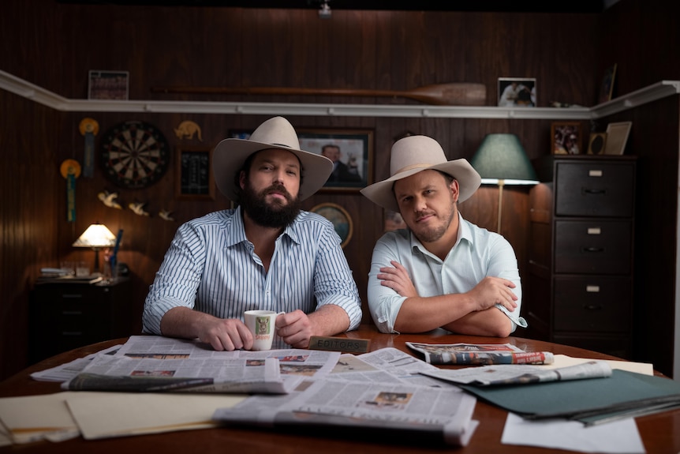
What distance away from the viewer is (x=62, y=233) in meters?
4.82

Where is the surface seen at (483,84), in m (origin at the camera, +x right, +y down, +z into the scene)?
(1.16, -1.14, 4.83)

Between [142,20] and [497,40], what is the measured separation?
2863 millimetres

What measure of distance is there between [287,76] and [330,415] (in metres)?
4.15

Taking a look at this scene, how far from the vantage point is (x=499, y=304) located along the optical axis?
1969mm

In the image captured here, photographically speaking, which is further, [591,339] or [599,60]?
[599,60]

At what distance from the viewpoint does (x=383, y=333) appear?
6.38ft

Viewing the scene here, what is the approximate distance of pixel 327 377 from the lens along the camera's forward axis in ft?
4.13

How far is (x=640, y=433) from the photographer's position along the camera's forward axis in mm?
1014

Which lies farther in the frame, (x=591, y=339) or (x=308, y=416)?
(x=591, y=339)

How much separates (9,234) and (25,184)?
0.43 metres

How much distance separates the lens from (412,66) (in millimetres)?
4844

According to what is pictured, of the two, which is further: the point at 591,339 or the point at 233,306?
the point at 591,339

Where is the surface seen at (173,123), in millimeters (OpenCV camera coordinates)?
(-1347, -835, 4840)

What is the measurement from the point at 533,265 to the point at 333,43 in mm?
2369

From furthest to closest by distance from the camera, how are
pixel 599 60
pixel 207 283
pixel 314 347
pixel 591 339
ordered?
pixel 599 60, pixel 591 339, pixel 207 283, pixel 314 347

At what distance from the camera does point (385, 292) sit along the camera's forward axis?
2070 mm

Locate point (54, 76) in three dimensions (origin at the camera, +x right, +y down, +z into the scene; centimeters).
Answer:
(-223, -117, 467)

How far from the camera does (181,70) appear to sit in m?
4.85

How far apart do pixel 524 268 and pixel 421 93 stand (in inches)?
64.1

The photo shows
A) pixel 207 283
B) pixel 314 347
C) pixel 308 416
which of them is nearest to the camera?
pixel 308 416

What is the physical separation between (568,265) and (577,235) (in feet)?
0.69

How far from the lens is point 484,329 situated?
193 cm
